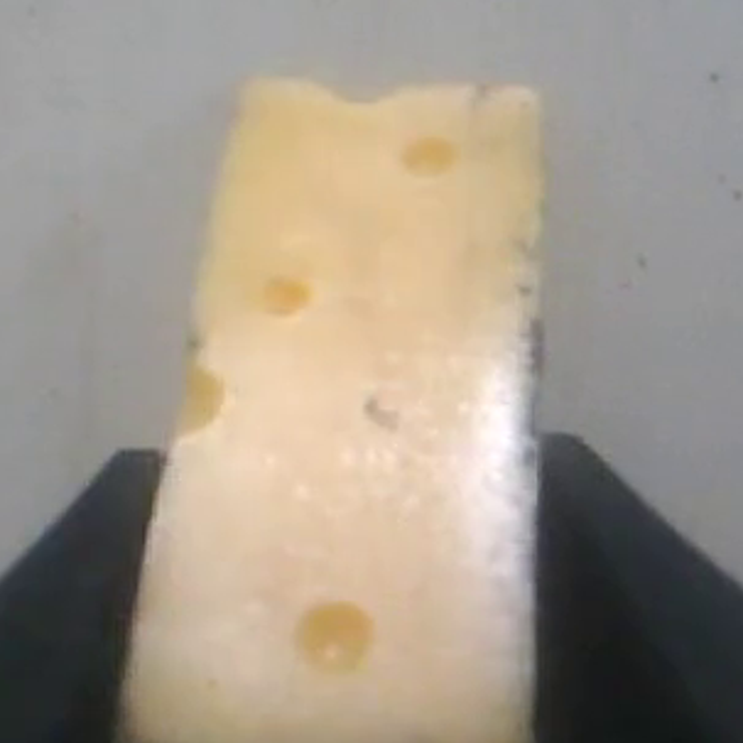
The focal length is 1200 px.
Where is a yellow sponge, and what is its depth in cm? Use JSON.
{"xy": [351, 437], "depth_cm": 10.8}
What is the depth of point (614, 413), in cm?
13.7
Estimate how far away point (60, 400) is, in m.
0.14
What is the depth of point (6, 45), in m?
0.14
